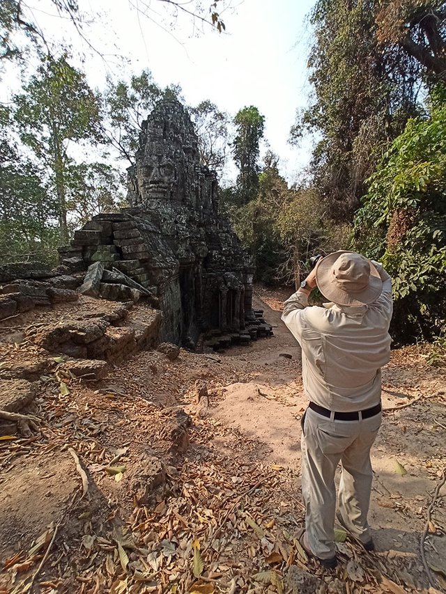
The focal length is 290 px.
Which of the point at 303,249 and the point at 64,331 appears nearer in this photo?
the point at 64,331

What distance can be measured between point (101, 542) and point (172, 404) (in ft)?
6.21

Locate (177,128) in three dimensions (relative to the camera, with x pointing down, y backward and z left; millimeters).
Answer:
(-7438, -12648, 2013)

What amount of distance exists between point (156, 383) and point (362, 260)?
9.96ft

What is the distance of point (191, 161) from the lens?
13328mm

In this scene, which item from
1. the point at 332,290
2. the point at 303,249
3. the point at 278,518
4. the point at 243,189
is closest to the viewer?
the point at 332,290

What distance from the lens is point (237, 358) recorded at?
722 cm

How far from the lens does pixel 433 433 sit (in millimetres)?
2828

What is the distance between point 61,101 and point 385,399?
12181 millimetres

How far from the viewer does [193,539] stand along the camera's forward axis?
5.20 feet

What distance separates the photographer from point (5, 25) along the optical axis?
3.06 m

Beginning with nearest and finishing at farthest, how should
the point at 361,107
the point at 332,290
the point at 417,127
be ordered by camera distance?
the point at 332,290 → the point at 417,127 → the point at 361,107

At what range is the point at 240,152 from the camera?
24.5m

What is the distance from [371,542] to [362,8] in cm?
1051

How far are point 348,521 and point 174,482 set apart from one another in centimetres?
109

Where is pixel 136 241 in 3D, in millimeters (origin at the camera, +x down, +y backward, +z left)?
(-1248, -6418, 1942)

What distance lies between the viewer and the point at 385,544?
1.65 meters

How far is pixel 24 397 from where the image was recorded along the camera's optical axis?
216 centimetres

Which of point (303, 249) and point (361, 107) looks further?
point (303, 249)

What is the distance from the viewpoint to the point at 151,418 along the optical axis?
2539 millimetres

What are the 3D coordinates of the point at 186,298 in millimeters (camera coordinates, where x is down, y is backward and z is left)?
(51, -10430, 1331)

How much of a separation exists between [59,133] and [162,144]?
13.5ft

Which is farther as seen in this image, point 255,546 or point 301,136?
point 301,136
